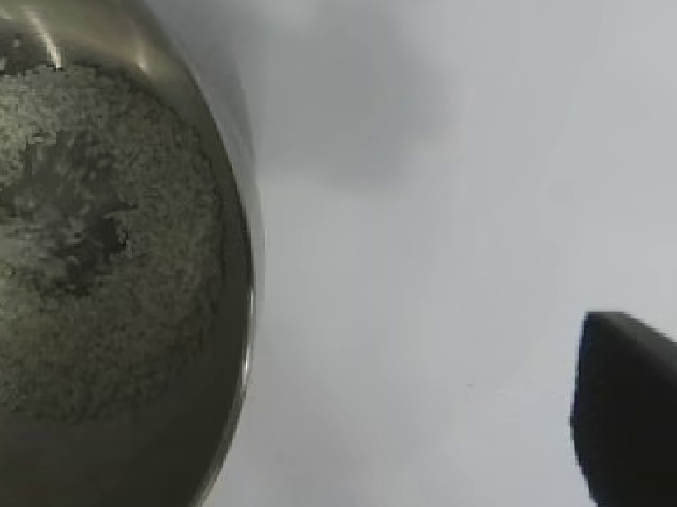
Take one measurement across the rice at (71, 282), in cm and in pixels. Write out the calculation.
Real size ≈ 11.8 cm
Edges: (71, 67), (71, 421)
Size in pixels = 421 − 67 = 354 px
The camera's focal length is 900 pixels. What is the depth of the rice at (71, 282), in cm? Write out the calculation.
Depth = focal length × real size ÷ size in pixels = 900 × 11.8 ÷ 354 = 30.0 cm
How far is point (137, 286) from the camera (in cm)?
29.8
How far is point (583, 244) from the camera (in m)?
0.273
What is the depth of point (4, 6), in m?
0.293
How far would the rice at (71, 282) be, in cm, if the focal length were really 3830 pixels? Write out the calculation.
Depth = focal length × real size ÷ size in pixels = 3830 × 11.8 ÷ 354 = 127.7 cm
